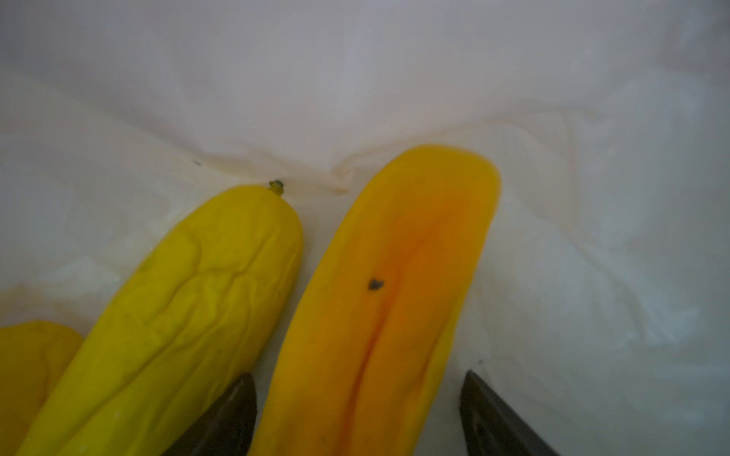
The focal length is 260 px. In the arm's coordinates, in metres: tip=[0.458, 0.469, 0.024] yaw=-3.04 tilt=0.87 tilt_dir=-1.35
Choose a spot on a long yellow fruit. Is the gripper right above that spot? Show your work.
Long yellow fruit: pixel (209, 347)
Going straight down, the gripper lands at: (359, 384)
Offset right in the image ≈ -0.050 m
Offset up in the image ≈ 0.011 m
Image right, in the arm's axes = (cos(yaw), sin(yaw)) = (cos(-3.04), sin(-3.04)) = (-0.995, -0.101)
Image up, in the arm's axes = (-sin(yaw), cos(yaw)) = (0.101, -0.995)
Move = offset right × image right + offset up × image up = -0.050 × (-0.995, -0.101) + 0.011 × (0.101, -0.995) = (0.051, -0.006) m
Target = tip + move = (0.458, 0.469) + (0.051, -0.006) = (0.509, 0.463) m
Distance to move = √(0.051² + (-0.006)²) = 0.051 m
Lined up (within 0.02 m)? 0.051 ≥ 0.02, so no
